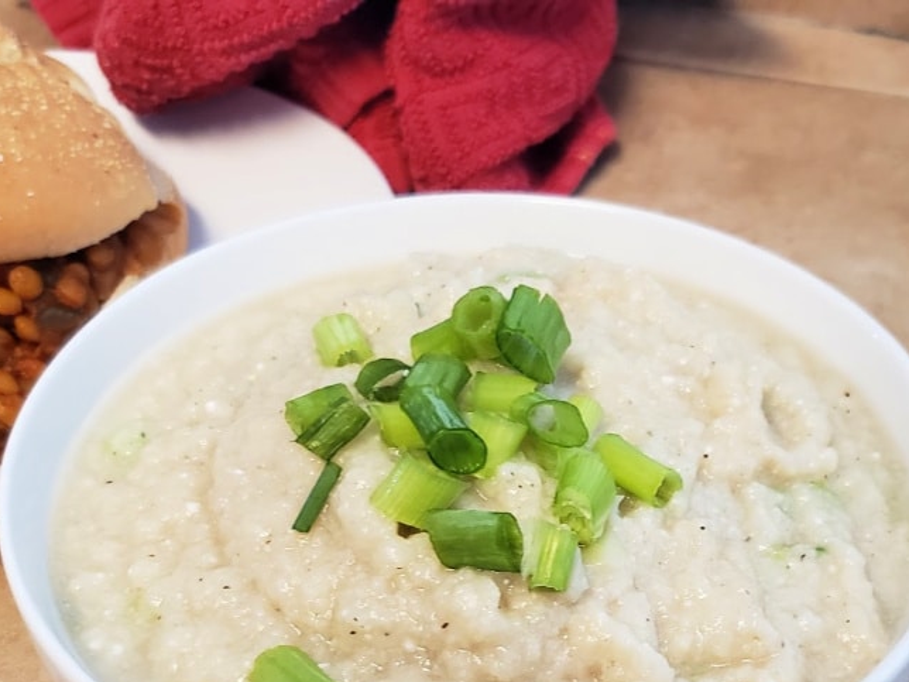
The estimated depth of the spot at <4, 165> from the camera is 43.8 centimeters.
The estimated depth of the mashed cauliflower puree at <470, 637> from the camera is 31.2 centimeters.
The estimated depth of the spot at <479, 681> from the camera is 31.4 centimeters.
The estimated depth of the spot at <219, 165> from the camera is 51.3 centimeters.
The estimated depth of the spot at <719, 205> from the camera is 52.9 centimeters.
